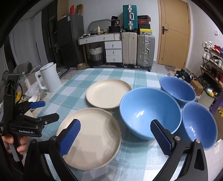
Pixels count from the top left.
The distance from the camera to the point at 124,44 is 1.6 m.
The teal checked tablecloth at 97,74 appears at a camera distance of 0.6 m.
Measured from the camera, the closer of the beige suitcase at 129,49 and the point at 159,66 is the beige suitcase at 129,49.
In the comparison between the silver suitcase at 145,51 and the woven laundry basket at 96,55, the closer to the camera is the silver suitcase.
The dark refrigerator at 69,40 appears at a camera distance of 1.7 m.
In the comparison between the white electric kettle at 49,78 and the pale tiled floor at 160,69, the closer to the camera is the white electric kettle.
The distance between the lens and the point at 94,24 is 1.7 m.
